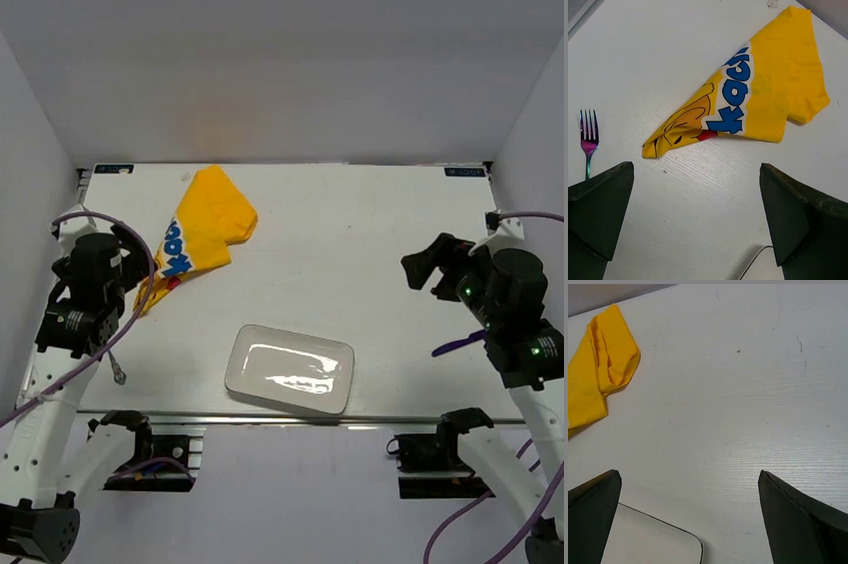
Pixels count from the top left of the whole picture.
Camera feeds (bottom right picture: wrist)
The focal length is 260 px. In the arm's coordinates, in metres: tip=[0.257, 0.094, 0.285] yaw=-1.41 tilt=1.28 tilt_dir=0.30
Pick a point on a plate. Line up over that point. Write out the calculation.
Plate: at (653, 559)
Where the gripper would land: (773, 519)
Offset right in the picture ≈ -0.204 m
Offset up in the picture ≈ -0.060 m
Picture right, in the arm's axes = (cos(yaw), sin(yaw)) = (cos(-1.41), sin(-1.41)) = (0.160, -0.987)
Picture up, in the arm's axes = (-sin(yaw), cos(yaw)) = (0.987, 0.160)
Move = offset right × picture right + offset up × picture up = -0.204 × (0.160, -0.987) + (-0.060) × (0.987, 0.160) = (-0.092, 0.192) m
Goal = tip + move = (0.257, 0.094) + (-0.092, 0.192) = (0.165, 0.286) m
Distance to move = √((-0.092)² + 0.192²) = 0.213 m
Lined up before moving (within 0.02 m)? 0.213 ≥ 0.02, so no
